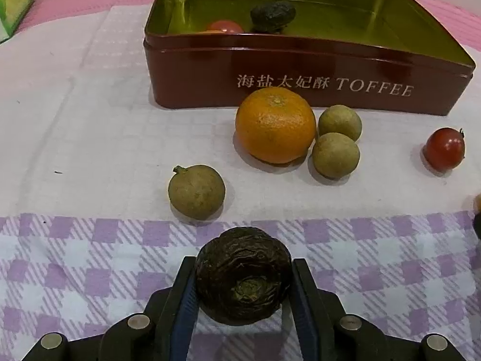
Query: Tell which is farther away: the red tomato at (444,150) or the dark wrinkled fruit at (242,267). Answer in a sentence.
Result: Comparing the dark wrinkled fruit at (242,267) and the red tomato at (444,150), the more distant object is the red tomato.
Query: Give your best guess for how wide the dark wrinkled fruit at (242,267) is. Answer in inches. Answer in a sentence.
Result: Width-wise, the dark wrinkled fruit at (242,267) comes in at 1.4 inches.
Query: How far is it from the dark wrinkled fruit at (242,267) over to the red tomato at (444,150)? Answer in inches. Answer in a sentence.
Result: From the dark wrinkled fruit at (242,267) to the red tomato at (444,150) it is 5.7 inches.
